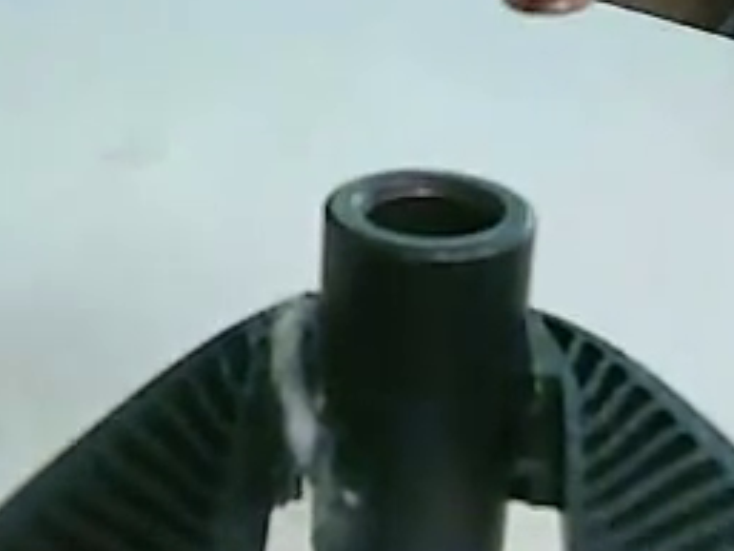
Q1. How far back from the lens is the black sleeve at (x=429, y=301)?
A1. 11.8 centimeters

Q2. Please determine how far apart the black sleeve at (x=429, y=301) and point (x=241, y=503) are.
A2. 2.4 centimeters

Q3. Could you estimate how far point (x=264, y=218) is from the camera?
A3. 39.7 centimeters

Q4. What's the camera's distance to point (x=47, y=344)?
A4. 34.9 centimeters

